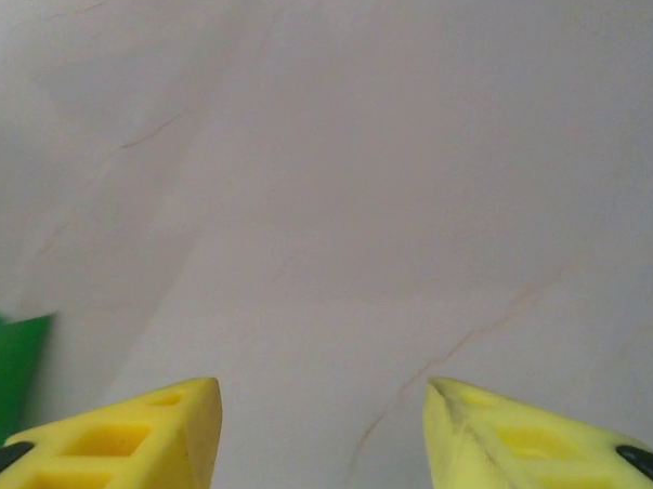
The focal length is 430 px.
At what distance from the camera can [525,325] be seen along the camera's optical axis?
0.685ft

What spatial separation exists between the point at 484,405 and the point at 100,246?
0.909 ft

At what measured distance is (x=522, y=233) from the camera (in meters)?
0.224

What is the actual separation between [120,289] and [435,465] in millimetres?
239

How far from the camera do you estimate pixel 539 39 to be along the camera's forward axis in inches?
10.29

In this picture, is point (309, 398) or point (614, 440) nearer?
point (614, 440)

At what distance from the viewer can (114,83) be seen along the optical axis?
1.096ft

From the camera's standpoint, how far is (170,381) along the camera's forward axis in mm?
239

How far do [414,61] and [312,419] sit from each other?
0.226m

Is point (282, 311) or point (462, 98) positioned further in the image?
point (462, 98)

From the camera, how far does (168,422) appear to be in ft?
0.229

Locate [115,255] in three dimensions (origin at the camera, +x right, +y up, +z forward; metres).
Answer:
(-0.140, -0.008, 0.278)

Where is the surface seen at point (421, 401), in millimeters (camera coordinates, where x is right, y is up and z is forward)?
(46, -77, 207)

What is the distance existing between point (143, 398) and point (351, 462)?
15.4 centimetres

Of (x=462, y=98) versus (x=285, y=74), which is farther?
(x=285, y=74)

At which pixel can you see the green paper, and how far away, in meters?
(3,371), 0.250 meters

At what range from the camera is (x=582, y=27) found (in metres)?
0.258

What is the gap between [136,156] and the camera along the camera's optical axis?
0.997 ft
